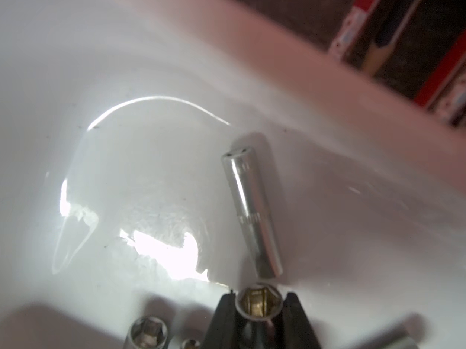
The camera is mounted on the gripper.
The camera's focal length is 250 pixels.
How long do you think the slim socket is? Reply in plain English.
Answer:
Around 4.9cm, longest side.
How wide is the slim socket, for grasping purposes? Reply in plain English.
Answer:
Around 1.2cm, I'd say.
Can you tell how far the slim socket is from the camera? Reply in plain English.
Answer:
Approximately 9.1cm.
